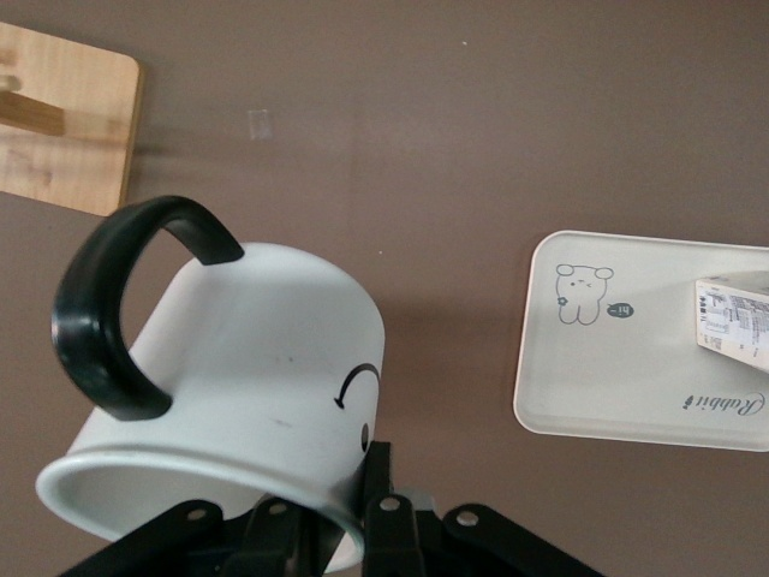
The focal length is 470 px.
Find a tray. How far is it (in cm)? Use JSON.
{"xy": [613, 366], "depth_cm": 49.6}
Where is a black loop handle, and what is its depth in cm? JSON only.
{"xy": [94, 357], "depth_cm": 9.8}
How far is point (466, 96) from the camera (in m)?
0.458
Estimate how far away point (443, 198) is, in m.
0.474
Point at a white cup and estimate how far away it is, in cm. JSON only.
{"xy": [260, 345], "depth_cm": 13.4}
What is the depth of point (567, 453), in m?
0.514
